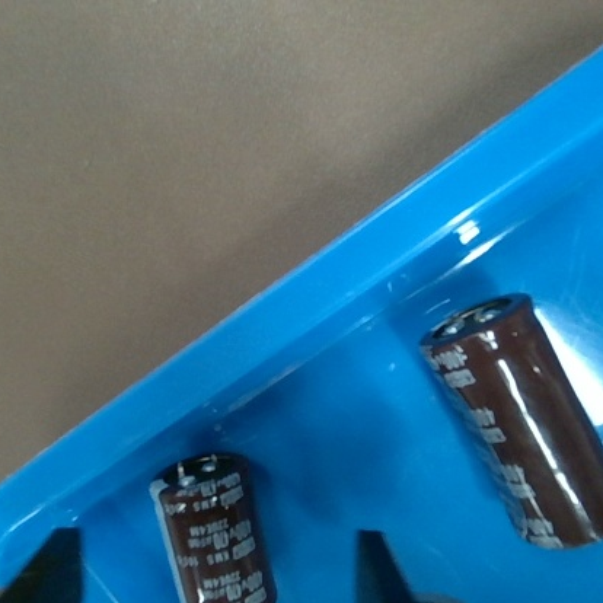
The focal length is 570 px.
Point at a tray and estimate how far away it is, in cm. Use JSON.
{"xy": [577, 204], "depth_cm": 14.5}
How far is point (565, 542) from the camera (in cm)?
14.0
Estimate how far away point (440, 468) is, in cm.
16.7
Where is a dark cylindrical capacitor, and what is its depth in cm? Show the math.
Position in the image: (564, 495)
Edges: (469, 310), (585, 544)
Size in the image = √((585 − 469)² + (544 − 310)²) = 261 px
Physical size ≈ 6.5 cm
Depth = focal length × physical size ÷ size in the image = 570 × 6.5 ÷ 261 = 14.2 cm
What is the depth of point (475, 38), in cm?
14.4
